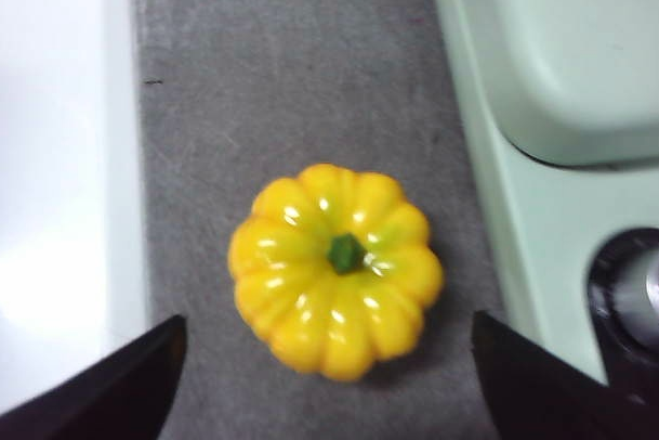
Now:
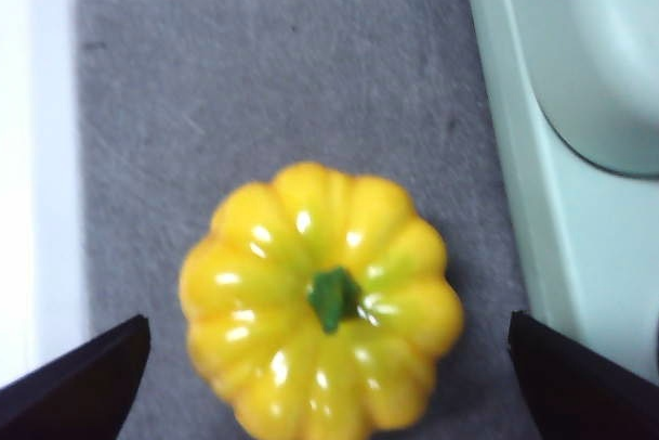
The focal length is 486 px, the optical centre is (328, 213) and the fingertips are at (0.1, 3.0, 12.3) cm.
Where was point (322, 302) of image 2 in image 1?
[337, 257]
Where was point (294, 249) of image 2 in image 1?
[316, 221]
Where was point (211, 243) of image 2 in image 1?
[253, 220]
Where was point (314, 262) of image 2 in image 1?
[330, 230]
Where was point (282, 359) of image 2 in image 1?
[309, 300]
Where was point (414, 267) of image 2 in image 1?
[404, 235]
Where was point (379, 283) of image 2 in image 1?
[378, 246]
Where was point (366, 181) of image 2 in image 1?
[368, 175]
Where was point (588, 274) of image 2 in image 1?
[533, 241]
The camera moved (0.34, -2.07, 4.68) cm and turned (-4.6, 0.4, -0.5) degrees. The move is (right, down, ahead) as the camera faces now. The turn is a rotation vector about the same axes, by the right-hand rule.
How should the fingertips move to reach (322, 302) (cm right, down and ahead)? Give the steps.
In image 1: (337, 257)
Lens distortion: small
Without the rotation = (337, 257) rotated by (4.6, -0.4, 0.5) degrees = (333, 218)
Disparity in y = 218 − 302 = -84 px
Pixels from centre = 218 − 213 = 5 px
Depth = (focal length × move down − pixels from centre × move ahead) ÷ disparity = (486 × (-2.07) − 5 × 4.68) ÷ (-84) = (-1006.02 − 23.4) ÷ (-84) = -1029.42 ÷ (-84) = 12.3 cm
Right of the camera = (x − centre x) × depth ÷ focal length = (322 − 328) × 12.3 ÷ 486 = -0.2 cm
Down from the camera = (y − centre y) × depth ÷ focal length = (302 − 213) × 12.3 ÷ 486 = 2.3 cm
From the fingertips = (right, down, depth) − fingertips = (-0.2, 2.3, 12.3) − (0.1, 3.0, 12.3) = (-0.3, -0.7, 0.0) cm
Between the fingers? yes
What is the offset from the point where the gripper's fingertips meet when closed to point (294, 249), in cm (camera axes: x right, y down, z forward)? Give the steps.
In image 1: (316, 221)
Lens distortion: small
Without the rotation = (316, 221) rotated by (4.6, -0.4, 0.5) degrees = (313, 182)
Disparity in y = 182 − 249 = -67 px
Pixels from centre = 182 − 213 = -31 px
Depth = (focal length × move down − pixels from centre × move ahead) ÷ disparity = (486 × (-2.07) − (-31) × 4.68) ÷ (-67) = (-1006.02 − (-145.08)) ÷ (-67) = -860.94 ÷ (-67) = 12.8 cm
Right of the camera = (x − centre x) × depth ÷ focal length = (294 − 328) × 12.8 ÷ 486 = -0.9 cm
Down from the camera = (y − centre y) × depth ÷ focal length = (249 − 213) × 12.8 ÷ 486 = 0.9 cm
From the fingertips = (right, down, depth) − fingertips = (-0.9, 0.9, 12.8) − (0.1, 3.0, 12.3) = (-1.0, -2.1, 0.5) cm
Between the fingers? maybe
